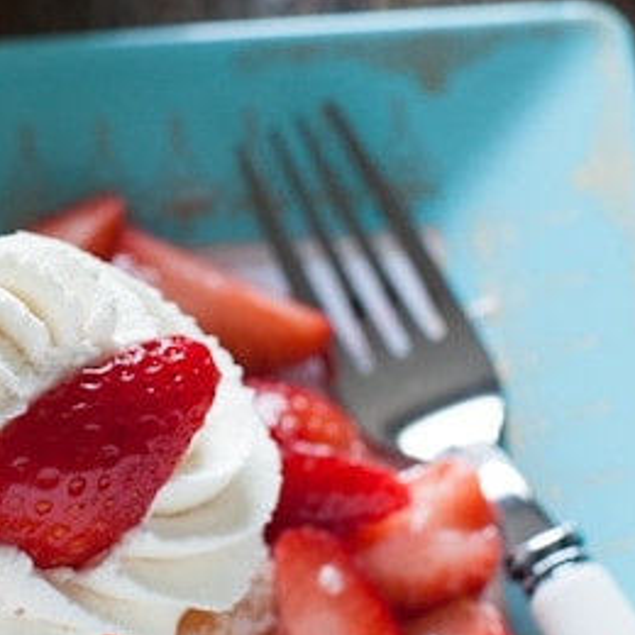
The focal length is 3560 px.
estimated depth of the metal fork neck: 465 millimeters
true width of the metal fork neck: 7 millimeters
